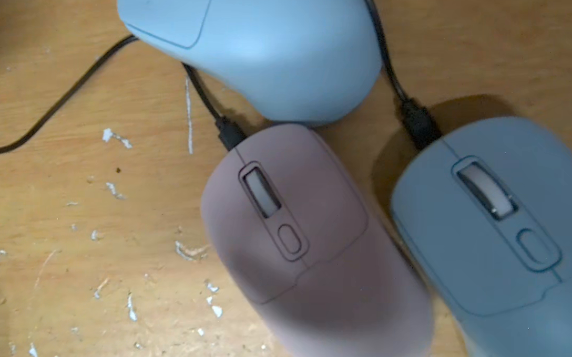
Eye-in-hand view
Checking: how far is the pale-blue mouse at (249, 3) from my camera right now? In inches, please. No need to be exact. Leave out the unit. 5
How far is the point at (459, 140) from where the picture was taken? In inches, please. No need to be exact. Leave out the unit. 5
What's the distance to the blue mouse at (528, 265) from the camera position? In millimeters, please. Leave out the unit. 120
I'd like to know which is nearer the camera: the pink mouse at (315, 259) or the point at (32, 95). pink mouse at (315, 259)
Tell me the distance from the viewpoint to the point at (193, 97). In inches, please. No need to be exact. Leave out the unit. 6
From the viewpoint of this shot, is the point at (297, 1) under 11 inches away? yes
